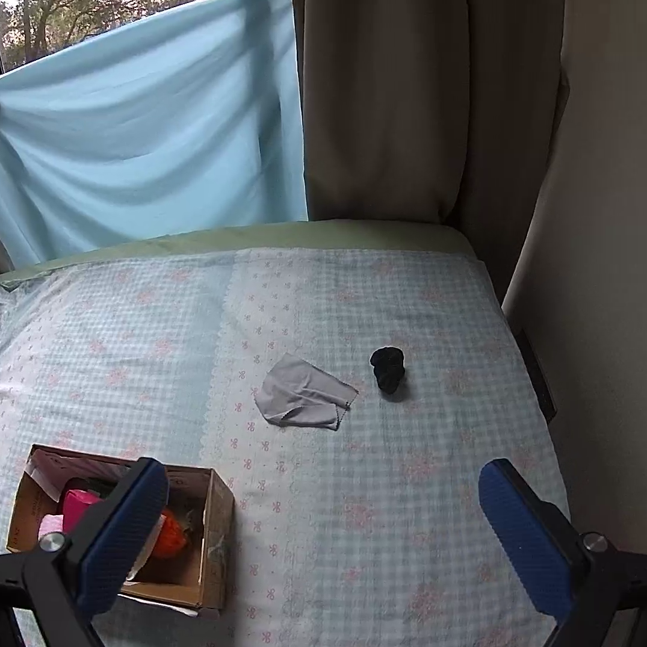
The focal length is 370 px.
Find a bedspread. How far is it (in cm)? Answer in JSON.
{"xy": [378, 602], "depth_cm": 37.9}
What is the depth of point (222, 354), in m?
0.633
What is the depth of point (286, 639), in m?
0.356
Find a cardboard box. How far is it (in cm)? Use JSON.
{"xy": [187, 583], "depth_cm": 39.8}
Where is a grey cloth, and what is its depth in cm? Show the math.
Pixel: (297, 393)
Endpoints: (264, 378), (340, 421)
Size in the image = sqrt((340 - 264)^2 + (421 - 378)^2) = 87 px
Physical size ≈ 14.2 cm
Depth = focal length * physical size / size in the image = 370 * 14.2 / 87 = 60.4 cm
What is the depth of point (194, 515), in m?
0.432
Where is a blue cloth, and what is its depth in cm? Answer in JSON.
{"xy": [167, 124], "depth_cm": 82.3}
